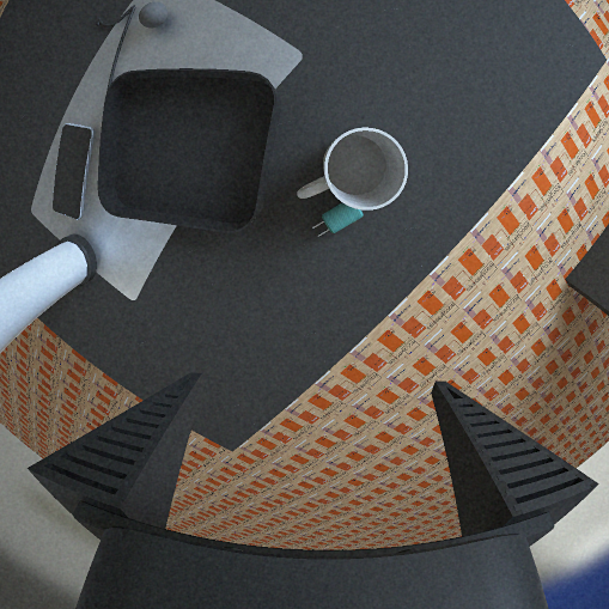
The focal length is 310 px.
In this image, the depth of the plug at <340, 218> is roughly 373 mm.
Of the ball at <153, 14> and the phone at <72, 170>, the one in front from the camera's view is the ball.
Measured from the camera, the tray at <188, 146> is 353 mm away.
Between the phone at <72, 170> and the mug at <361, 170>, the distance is 437 mm.
